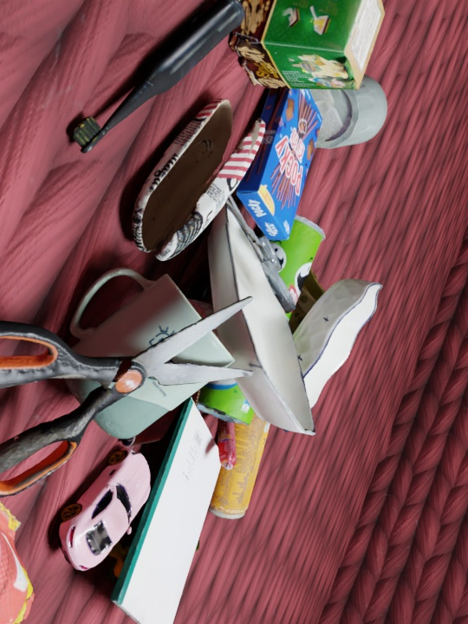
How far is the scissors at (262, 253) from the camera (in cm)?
77.8
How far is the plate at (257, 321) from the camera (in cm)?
72.8
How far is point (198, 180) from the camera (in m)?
0.618
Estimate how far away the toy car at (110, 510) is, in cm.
69.8
